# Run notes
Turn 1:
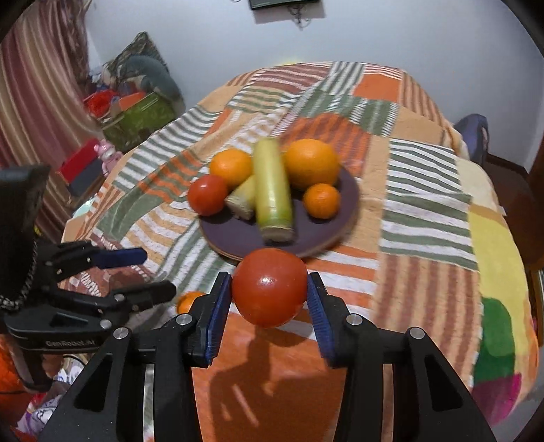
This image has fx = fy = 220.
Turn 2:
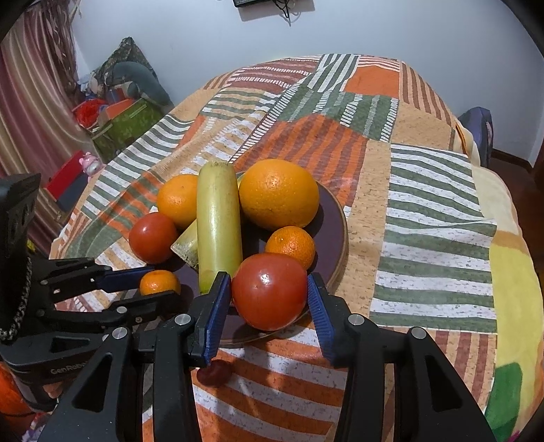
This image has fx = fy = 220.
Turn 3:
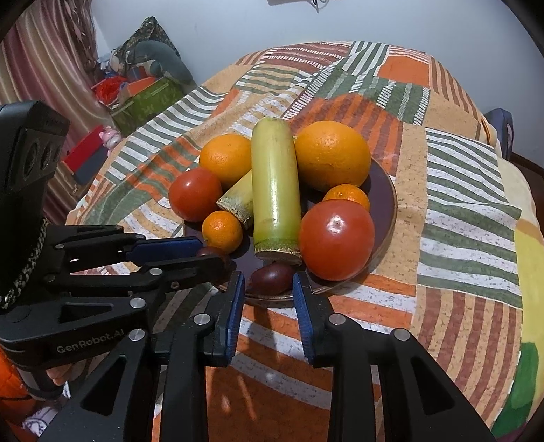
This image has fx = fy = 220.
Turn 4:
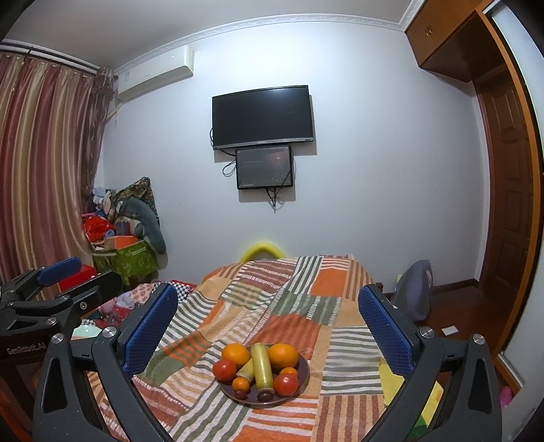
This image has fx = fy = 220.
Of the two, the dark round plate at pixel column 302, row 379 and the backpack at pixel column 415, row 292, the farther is the backpack.
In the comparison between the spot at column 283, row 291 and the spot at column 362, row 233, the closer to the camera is the spot at column 283, row 291.
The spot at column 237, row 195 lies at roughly 1.593 m from the camera.
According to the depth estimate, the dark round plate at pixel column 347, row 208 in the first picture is 0.217 m from the camera.
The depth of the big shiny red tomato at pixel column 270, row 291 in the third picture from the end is 0.104 m.
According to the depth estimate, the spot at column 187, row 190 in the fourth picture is 1.640 m from the camera.
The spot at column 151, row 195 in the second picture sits 0.304 m from the camera.
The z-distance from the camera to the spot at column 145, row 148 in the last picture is 1.635 m.
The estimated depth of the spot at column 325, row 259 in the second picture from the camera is 0.154 m.
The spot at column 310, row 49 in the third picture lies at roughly 0.424 m from the camera.
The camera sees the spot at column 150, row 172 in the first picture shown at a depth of 0.380 m.
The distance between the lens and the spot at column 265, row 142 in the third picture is 0.154 m.
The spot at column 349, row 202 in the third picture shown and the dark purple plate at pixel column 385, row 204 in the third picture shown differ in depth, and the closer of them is the spot at column 349, row 202 in the third picture shown.
